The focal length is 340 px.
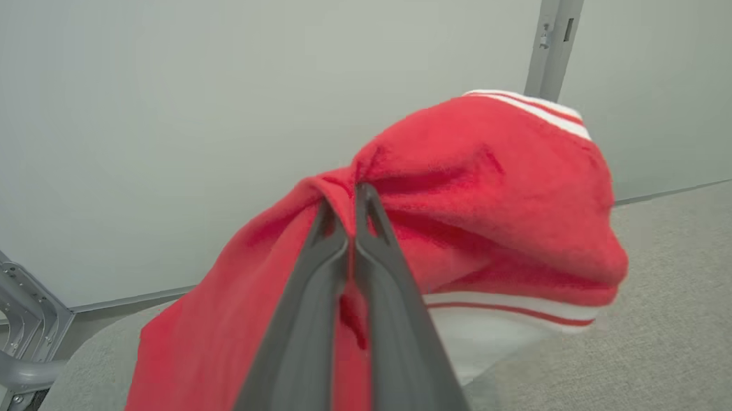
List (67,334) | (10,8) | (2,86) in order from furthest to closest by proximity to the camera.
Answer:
(67,334), (2,86), (10,8)

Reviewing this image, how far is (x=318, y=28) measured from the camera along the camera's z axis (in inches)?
16.90

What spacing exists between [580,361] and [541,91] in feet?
1.413

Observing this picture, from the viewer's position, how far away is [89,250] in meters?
0.591

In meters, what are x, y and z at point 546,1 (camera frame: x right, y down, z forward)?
(0.252, -0.286, 0.466)

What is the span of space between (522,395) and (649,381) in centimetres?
9.3

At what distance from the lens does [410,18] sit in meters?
0.445

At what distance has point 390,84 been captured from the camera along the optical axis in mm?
499

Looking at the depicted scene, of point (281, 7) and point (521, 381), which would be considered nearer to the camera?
point (521, 381)

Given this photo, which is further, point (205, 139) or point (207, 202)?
point (207, 202)

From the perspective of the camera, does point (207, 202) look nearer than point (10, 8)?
No

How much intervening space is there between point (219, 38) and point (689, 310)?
1.856ft

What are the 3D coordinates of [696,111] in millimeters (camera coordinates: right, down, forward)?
(618, -175, 649)

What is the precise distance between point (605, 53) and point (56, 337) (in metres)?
1.151

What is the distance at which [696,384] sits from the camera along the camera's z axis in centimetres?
25.7

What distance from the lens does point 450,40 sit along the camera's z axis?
1.557 feet

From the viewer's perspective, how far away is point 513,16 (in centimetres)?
47.1

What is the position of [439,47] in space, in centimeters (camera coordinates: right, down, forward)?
(10.5, -22.7, 47.8)

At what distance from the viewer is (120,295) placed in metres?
0.677

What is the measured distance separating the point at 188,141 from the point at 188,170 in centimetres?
5.6

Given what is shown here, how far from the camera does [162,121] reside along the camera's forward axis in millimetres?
468

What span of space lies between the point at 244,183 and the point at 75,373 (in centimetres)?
33.2

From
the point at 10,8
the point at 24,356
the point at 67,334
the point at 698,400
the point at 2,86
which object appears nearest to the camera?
the point at 698,400
